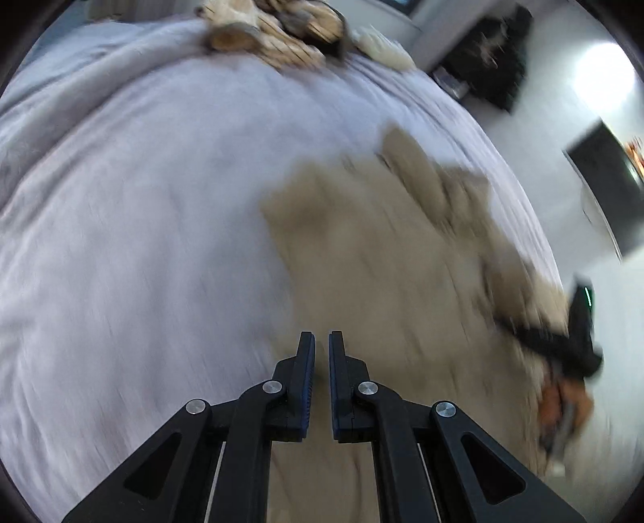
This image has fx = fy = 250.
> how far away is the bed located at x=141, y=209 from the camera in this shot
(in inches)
7.5 in.
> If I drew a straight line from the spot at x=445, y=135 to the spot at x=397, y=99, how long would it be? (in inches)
6.6 in.
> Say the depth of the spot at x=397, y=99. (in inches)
21.4 in.
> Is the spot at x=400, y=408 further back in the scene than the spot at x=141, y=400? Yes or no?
No.
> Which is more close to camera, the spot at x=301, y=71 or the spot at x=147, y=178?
The spot at x=147, y=178.
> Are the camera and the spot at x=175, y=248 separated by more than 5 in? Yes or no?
Yes.
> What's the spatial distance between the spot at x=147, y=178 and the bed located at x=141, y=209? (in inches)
1.7 in.
